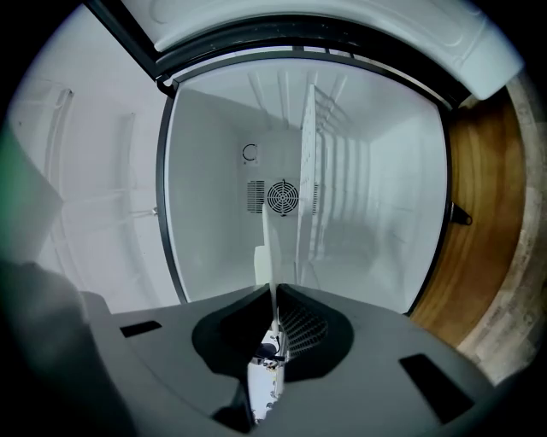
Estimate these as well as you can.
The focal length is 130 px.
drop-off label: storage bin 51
**Is the surface at (x=246, y=109) farther from the camera than the surface at (x=287, y=148), or is it the other way around? Tell me briefly.**
That's the surface at (x=287, y=148).

**The surface at (x=294, y=161) vs the surface at (x=247, y=273): is the first one nearer the camera? Reply YES or NO.**
NO

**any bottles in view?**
No, there are no bottles in view.

**What distance separates the surface at (x=220, y=286) from the camera? Measure in centimeters. Tell me briefly.**
About 24.6 cm.

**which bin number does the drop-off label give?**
The label gives bin 51.

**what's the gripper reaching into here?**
It's reaching into an open white compartment that looks like a small fridge.

**Tell me the distance from the viewpoint to the round fan at pixel (x=281, y=197). Measure in centimeters. Tell me briefly.**
Roughly 36.2 cm from the viewpoint.

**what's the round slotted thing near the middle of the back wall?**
fan grille

